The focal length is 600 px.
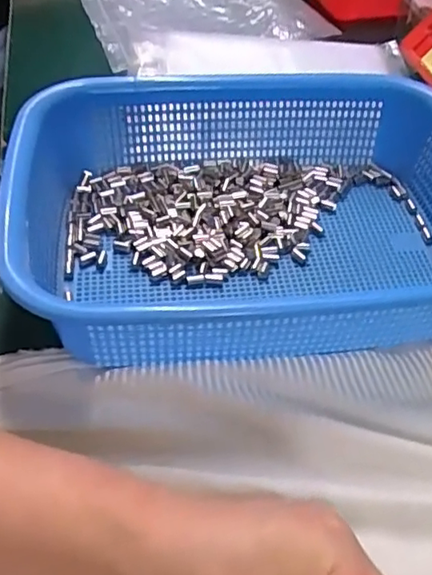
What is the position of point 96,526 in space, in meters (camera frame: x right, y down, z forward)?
(-0.045, 0.090, 0.230)

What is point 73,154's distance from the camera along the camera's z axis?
416 mm

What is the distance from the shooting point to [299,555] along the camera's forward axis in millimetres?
215

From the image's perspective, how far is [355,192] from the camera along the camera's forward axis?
44.0 centimetres

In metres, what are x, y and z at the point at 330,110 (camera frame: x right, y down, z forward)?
(0.083, -0.127, 0.427)

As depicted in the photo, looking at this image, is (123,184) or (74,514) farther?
(123,184)

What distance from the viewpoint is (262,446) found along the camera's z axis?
0.30 metres

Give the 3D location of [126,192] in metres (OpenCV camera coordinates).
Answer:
(-0.062, -0.066, 0.424)

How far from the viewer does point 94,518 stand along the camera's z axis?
0.757ft

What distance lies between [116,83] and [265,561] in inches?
12.43

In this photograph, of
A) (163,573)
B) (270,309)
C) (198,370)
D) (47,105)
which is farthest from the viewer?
(47,105)

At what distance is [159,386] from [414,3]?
43.9 cm

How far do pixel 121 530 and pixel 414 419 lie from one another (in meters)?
0.17

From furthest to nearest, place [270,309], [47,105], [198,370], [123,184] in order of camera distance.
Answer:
[123,184], [47,105], [198,370], [270,309]

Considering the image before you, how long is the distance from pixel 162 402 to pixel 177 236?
12.0 cm

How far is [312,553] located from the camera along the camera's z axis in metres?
0.21

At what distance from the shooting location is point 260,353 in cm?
33.1

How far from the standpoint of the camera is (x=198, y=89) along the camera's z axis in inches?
16.50

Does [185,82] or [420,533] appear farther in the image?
[185,82]

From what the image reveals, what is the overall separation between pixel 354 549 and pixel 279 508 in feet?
0.11

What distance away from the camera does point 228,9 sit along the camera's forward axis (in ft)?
2.12

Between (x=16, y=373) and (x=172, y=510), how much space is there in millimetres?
142

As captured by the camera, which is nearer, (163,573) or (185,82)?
(163,573)
